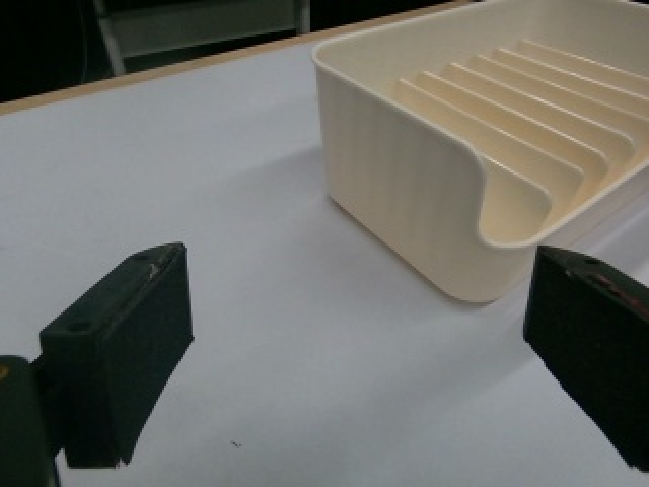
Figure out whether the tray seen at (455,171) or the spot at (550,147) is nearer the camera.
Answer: tray seen at (455,171)
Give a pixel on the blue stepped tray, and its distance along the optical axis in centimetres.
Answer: not in this picture
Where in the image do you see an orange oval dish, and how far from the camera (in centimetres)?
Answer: orange oval dish not found
